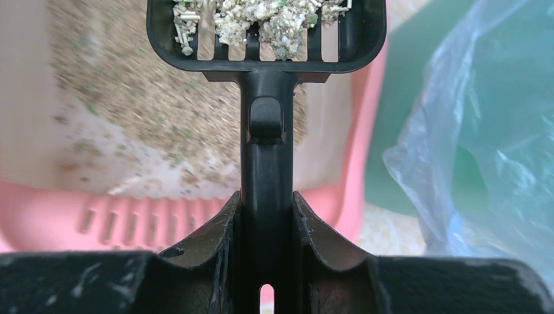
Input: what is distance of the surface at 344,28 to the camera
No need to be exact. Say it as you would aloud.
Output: five inches
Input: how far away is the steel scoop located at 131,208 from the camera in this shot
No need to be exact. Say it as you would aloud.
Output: can't see any steel scoop
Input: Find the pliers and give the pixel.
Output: pliers not visible
